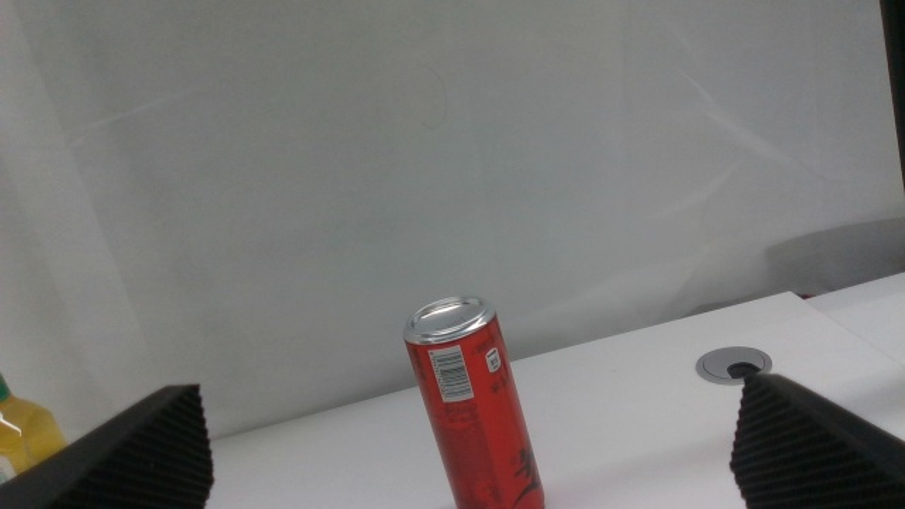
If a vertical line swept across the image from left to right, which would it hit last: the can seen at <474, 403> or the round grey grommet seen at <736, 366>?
the round grey grommet
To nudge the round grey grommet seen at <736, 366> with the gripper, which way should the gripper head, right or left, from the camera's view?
right
